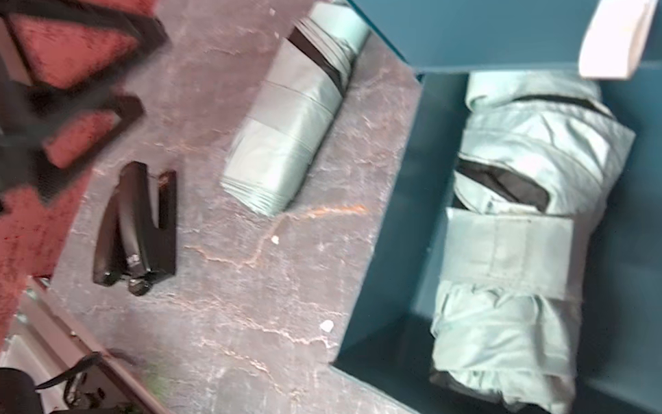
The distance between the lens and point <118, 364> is 432 millimetres.
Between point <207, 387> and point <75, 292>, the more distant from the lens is point <75, 292>.
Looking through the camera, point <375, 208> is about 310 millimetres away.
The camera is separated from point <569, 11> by 150 millimetres.
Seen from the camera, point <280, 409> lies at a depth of 312 millimetres.
